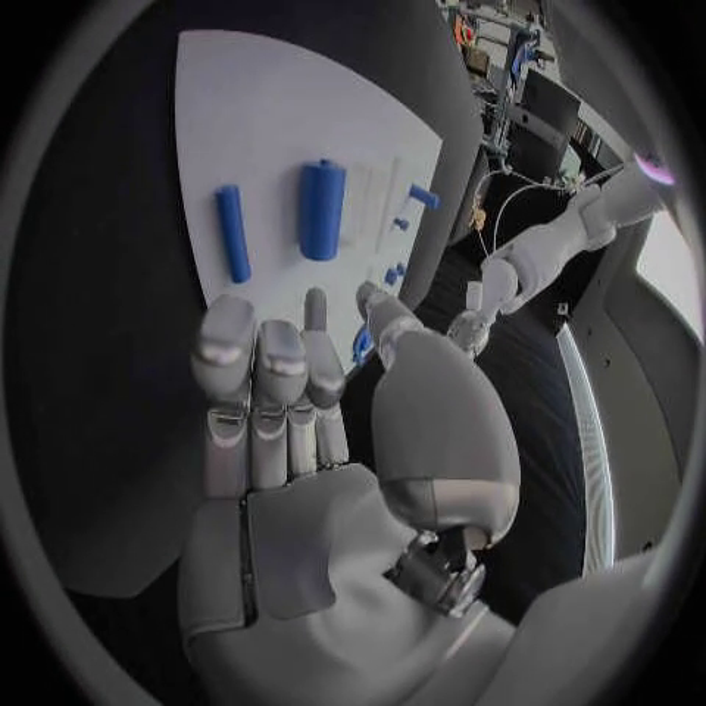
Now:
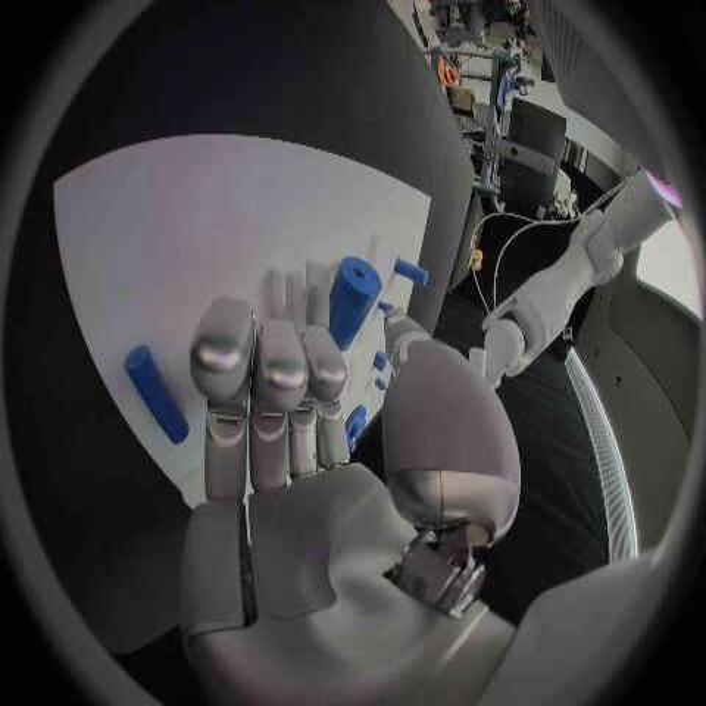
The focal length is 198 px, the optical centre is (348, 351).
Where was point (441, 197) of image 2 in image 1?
[452, 144]
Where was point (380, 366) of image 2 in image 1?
[391, 281]
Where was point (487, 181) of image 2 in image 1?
[496, 142]
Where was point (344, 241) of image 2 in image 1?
[375, 155]
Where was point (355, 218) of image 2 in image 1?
[384, 139]
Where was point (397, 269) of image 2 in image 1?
[412, 193]
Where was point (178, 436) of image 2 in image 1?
[238, 276]
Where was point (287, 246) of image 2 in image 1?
[337, 144]
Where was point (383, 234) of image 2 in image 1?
[403, 159]
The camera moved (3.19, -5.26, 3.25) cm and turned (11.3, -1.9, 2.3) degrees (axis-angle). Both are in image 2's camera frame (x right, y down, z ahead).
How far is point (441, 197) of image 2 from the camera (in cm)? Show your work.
In image 1: (452, 144)
Lens distortion: too large to triangulate
Depth ~ 31.7 cm
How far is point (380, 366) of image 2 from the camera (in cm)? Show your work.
In image 1: (391, 281)
Lens distortion: too large to triangulate
Depth ~ 29.8 cm
